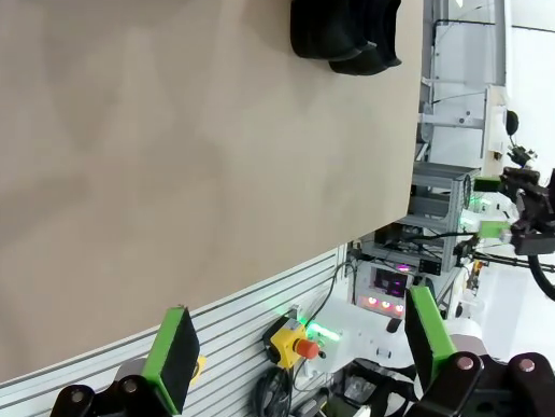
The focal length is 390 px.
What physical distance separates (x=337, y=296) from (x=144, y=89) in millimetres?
810

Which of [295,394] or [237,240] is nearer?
[237,240]

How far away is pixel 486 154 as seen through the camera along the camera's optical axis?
2090 mm

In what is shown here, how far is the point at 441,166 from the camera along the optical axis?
10.295ft

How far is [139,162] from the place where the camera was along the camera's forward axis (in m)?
0.343

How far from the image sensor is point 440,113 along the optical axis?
3.518 m

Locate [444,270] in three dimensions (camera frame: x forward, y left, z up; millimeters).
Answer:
(2292, -1051, -400)

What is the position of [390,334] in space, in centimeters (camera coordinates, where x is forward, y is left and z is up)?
(80.0, -24.6, -27.7)

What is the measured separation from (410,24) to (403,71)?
123mm

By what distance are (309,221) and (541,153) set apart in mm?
3420

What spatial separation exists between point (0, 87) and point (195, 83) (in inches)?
7.73

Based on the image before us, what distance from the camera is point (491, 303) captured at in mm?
2767

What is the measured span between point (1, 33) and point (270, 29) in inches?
12.45

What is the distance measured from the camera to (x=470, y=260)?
8.328 feet

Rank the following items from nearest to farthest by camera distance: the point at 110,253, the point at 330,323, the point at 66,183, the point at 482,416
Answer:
the point at 482,416
the point at 66,183
the point at 110,253
the point at 330,323

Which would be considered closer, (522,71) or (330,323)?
(330,323)

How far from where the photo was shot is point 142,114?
0.335 m

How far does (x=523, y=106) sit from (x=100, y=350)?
3.818 m

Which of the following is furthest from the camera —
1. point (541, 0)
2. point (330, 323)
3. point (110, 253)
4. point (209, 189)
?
point (541, 0)

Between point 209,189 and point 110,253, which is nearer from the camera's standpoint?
point 110,253

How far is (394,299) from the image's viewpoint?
283.9 cm

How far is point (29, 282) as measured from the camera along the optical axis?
0.272 metres

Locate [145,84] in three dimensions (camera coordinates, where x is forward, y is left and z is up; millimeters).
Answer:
(330, 121, 111)
